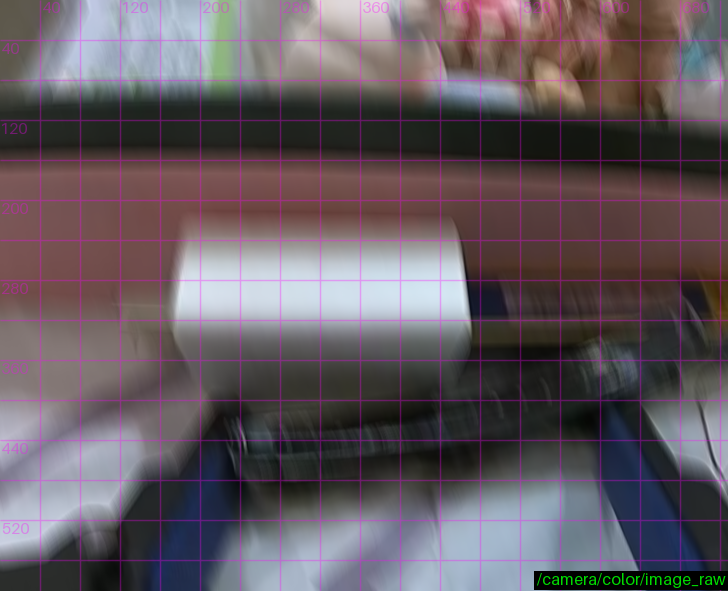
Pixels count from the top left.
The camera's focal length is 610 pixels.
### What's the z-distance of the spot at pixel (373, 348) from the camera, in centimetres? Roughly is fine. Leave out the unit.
10

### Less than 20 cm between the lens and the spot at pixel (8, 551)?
yes

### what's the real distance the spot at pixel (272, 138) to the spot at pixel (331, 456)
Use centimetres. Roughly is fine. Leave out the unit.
6

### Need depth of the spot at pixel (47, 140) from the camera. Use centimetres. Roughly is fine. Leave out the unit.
9

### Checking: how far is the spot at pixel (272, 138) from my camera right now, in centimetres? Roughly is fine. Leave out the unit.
9

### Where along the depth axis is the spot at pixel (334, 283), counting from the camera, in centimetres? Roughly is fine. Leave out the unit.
10

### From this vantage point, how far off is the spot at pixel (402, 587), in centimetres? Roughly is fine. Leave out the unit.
10

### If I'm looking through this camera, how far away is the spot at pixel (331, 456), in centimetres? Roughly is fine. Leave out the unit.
10

